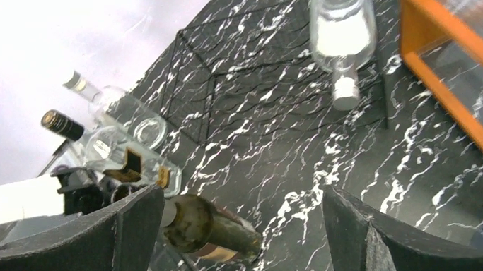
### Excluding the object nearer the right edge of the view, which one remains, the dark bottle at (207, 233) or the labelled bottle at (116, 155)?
the labelled bottle

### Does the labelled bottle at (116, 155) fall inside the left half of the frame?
yes

